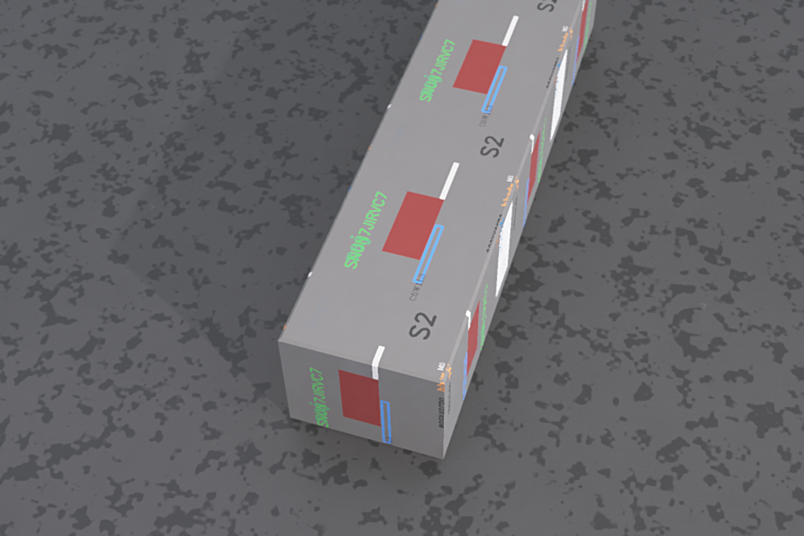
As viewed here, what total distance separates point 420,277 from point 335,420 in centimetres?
4.6

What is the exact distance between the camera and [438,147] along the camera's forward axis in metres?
0.353

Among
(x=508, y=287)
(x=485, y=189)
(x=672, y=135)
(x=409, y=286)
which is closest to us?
(x=409, y=286)

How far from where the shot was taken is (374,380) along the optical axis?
0.313 metres

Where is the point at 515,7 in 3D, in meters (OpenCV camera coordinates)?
(0.036, -0.082, 0.390)

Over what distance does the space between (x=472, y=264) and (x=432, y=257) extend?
0.011 metres

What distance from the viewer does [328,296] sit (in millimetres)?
320

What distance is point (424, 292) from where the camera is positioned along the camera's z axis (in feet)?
1.051

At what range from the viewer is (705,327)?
359mm

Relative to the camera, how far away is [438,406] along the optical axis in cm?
31.2

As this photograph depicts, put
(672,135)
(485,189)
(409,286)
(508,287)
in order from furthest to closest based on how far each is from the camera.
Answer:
(672,135)
(508,287)
(485,189)
(409,286)

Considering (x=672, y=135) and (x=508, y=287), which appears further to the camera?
(x=672, y=135)

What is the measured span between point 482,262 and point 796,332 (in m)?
0.099

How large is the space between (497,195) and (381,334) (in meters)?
0.056

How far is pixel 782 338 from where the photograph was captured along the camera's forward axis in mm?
356

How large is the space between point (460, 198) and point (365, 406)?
63 mm

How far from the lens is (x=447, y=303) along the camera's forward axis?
0.318 metres

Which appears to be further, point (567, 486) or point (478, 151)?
point (478, 151)

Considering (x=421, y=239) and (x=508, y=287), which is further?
(x=508, y=287)

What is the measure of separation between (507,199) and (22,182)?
16.2cm

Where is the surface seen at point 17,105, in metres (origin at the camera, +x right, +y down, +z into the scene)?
(-0.131, -0.055, 0.421)

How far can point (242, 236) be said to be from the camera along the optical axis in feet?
1.257

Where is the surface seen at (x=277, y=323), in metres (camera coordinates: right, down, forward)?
(-0.036, 0.016, 0.362)
